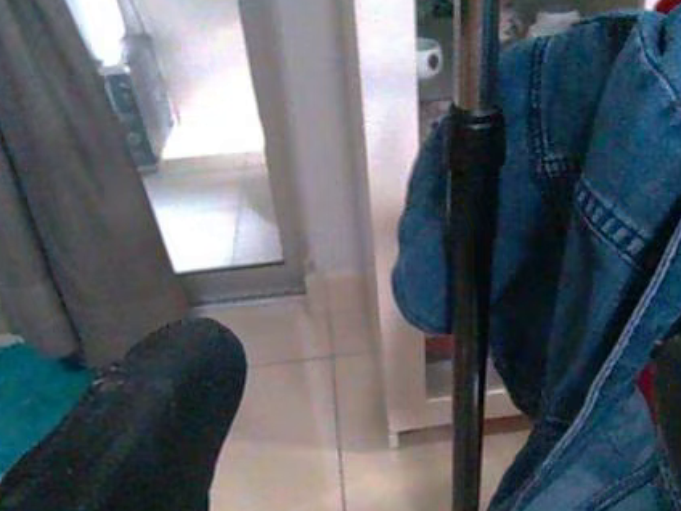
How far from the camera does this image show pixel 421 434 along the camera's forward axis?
1075 mm

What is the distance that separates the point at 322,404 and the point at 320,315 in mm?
227

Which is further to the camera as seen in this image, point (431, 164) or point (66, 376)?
point (66, 376)

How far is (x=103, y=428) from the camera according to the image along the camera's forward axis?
2.79 inches

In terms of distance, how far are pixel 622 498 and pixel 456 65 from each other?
0.23 m

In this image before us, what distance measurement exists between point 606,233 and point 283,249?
1.08m

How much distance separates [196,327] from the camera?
0.298 ft

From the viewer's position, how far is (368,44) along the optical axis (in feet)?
2.24

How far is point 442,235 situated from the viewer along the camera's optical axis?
416mm

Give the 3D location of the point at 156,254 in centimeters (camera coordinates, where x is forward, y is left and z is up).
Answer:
(106.5, 28.9, -0.1)

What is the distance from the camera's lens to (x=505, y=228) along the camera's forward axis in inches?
15.04

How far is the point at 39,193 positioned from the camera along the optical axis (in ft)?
3.17

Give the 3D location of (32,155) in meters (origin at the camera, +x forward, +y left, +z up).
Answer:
(0.929, 0.414, 0.134)

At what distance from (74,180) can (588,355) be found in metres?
0.84

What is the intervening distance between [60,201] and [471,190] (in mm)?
775

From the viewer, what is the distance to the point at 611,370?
24.7 centimetres

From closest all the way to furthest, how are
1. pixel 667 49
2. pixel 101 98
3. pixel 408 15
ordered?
pixel 667 49
pixel 408 15
pixel 101 98

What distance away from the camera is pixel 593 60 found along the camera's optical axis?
0.980 ft

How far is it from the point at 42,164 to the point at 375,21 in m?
0.53

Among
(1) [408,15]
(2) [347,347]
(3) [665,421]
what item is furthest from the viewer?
(2) [347,347]

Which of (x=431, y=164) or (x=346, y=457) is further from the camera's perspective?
(x=346, y=457)

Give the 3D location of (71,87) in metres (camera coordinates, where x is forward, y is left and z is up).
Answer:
(0.886, 0.344, 0.214)
